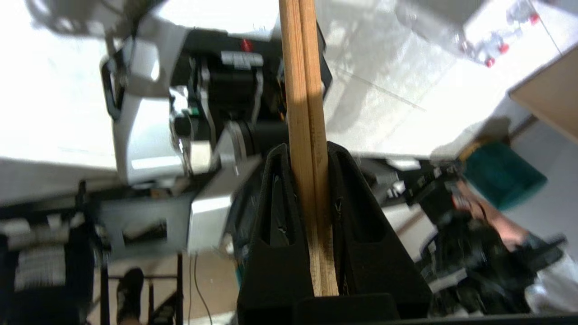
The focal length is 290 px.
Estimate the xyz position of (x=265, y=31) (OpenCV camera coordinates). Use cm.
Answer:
(-4.9, -30.2, 65.5)

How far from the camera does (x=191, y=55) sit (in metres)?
0.678

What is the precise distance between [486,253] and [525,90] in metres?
1.098

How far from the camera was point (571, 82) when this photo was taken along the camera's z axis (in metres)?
1.098

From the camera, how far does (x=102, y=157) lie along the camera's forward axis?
993 mm

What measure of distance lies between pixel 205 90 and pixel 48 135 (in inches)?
20.94

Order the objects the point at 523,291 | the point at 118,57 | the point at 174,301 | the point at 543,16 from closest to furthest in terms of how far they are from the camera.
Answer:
the point at 523,291
the point at 118,57
the point at 543,16
the point at 174,301

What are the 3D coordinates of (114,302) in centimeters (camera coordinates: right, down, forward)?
(-74.1, 57.9, 124.5)

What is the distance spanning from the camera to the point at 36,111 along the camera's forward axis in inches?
32.27

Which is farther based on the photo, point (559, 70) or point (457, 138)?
point (457, 138)

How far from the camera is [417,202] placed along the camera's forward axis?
23.18 inches

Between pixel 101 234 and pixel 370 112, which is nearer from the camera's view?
pixel 101 234

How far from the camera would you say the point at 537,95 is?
118.4cm

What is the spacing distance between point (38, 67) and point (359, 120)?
1.144 m

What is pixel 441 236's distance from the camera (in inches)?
21.45

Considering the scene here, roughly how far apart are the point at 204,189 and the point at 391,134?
1.324 metres

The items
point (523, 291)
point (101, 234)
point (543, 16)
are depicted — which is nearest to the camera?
point (101, 234)

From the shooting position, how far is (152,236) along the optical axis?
1.288 feet

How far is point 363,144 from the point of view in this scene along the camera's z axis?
1.496m

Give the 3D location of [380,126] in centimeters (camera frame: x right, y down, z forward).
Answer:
(45.8, -19.7, 144.1)

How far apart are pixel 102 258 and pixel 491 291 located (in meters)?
0.584

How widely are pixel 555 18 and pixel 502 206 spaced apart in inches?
41.94

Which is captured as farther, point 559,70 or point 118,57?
point 559,70
